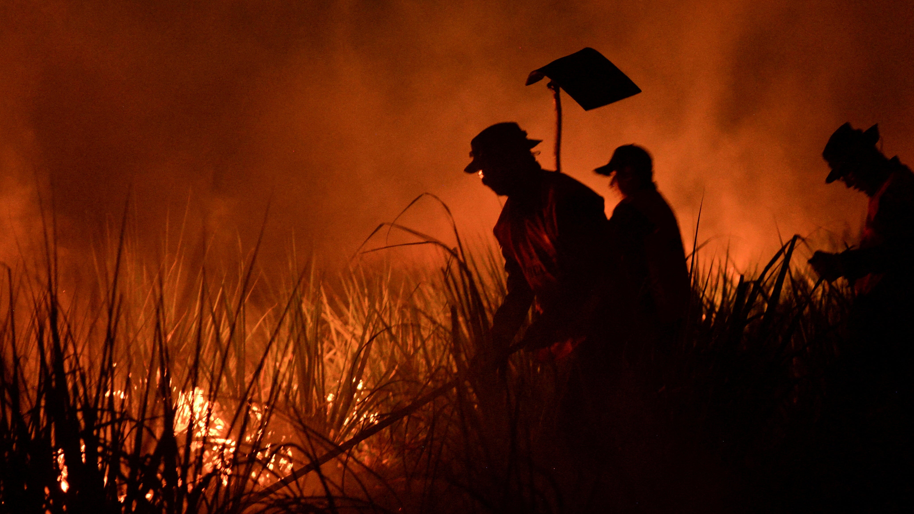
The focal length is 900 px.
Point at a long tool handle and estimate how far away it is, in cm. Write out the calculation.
Pixel: (371, 431)
Edge pixels: (250, 500), (523, 345)
Apparent size = √((523 - 250)² + (500 - 345)²) = 314 px
Real size ≈ 125.0 cm
Depth = focal length × real size / apparent size = 900 × 125.0 / 314 = 358.3 cm
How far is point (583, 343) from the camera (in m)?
4.619
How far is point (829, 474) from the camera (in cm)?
422.0
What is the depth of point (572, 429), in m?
4.435
